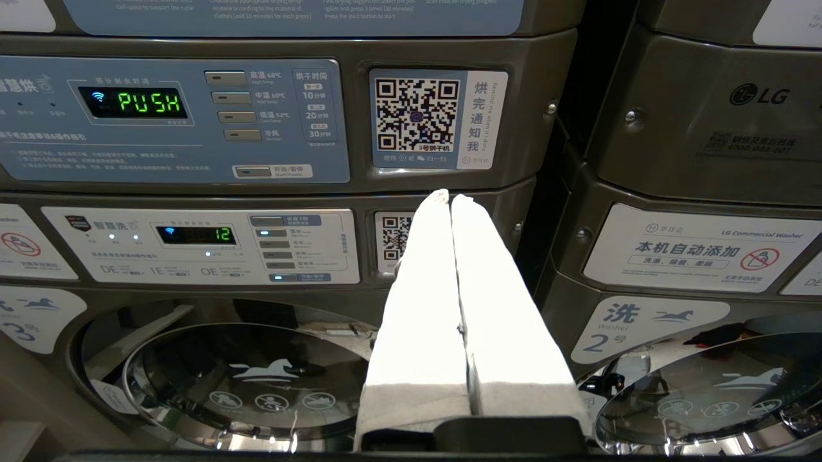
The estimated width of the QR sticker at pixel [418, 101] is 0.062 m.
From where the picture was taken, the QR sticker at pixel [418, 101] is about 0.316 m away.
